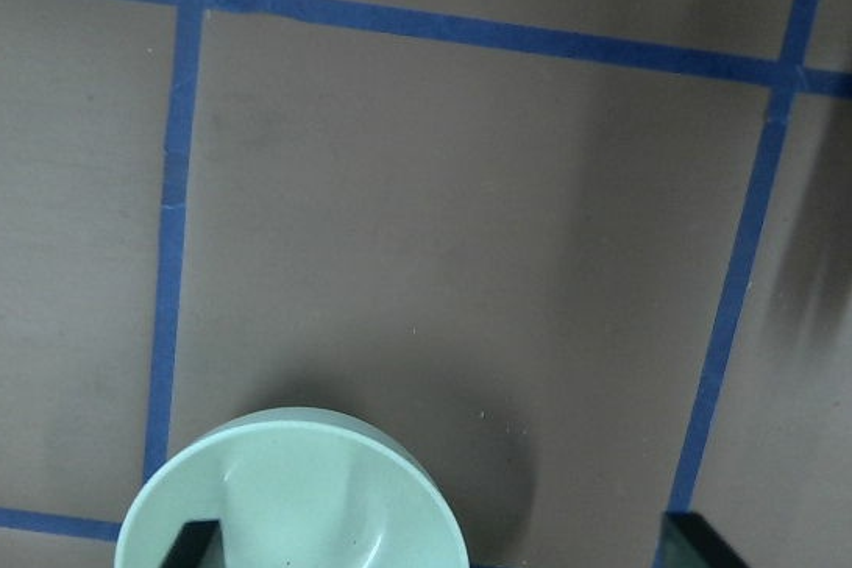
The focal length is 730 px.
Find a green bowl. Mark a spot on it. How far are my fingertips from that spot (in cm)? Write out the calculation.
Where the fingertips would meet: at (437, 532), depth ≈ 16.0 cm
Green bowl: at (347, 553), depth ≈ 33.1 cm
Forward = object depth - fingertip depth = 33.1 - 16.0 = 17.1 cm
Right of the fingertips ≈ -2.9 cm
Down from the fingertips ≈ 7.1 cm
Distance = √(forward² + right² + down²) = √(17.1² + (-2.9)² + 7.1²) = 18.7 cm
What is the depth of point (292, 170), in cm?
29.7
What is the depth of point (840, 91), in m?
0.29
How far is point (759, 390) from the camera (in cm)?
31.7
